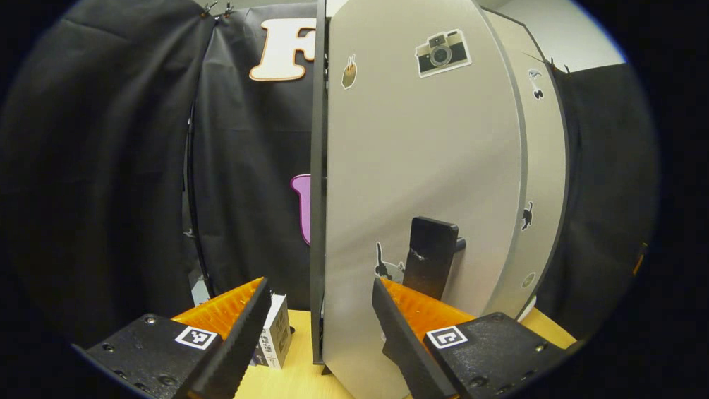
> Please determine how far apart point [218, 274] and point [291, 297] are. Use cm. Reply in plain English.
Roughly 28.1 cm in a straight line.
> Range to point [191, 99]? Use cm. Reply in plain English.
48.2 cm, roughly.
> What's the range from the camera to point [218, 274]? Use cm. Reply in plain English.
Somewhere near 61.6 cm.
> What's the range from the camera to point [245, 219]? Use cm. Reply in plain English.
Point [245, 219] sits about 63.7 cm away.
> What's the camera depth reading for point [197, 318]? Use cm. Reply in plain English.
7.6 cm from the camera.
